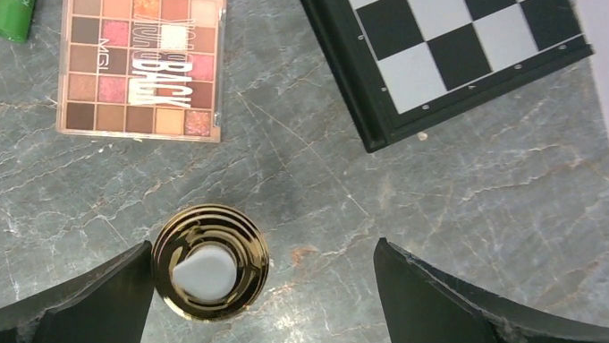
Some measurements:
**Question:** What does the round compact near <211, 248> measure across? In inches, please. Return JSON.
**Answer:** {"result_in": 1.7}

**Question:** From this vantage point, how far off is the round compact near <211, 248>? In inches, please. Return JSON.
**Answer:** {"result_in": 5.0}

